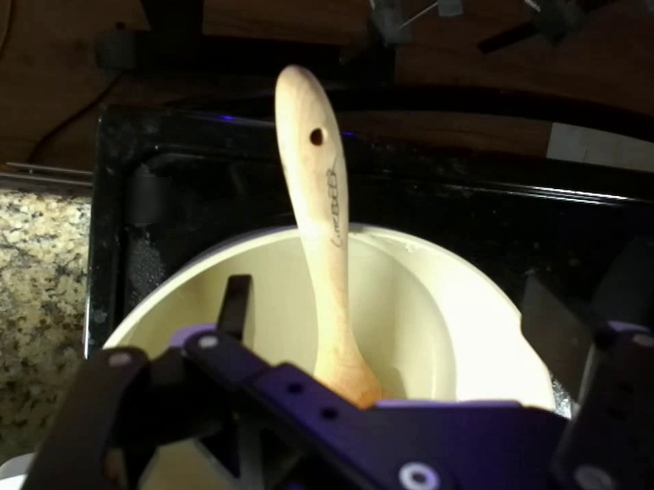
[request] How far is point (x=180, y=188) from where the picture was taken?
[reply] Estimated at 12.4 inches.
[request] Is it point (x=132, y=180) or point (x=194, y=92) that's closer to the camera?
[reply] The closer one is point (x=132, y=180).
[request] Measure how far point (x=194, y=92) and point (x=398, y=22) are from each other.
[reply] 32.9 inches or so.
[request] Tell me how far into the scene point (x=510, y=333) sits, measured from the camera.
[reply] About 10.7 inches from the camera.
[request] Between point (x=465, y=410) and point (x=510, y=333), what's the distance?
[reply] Around 7.5 inches.
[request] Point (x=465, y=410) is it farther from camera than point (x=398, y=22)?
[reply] no
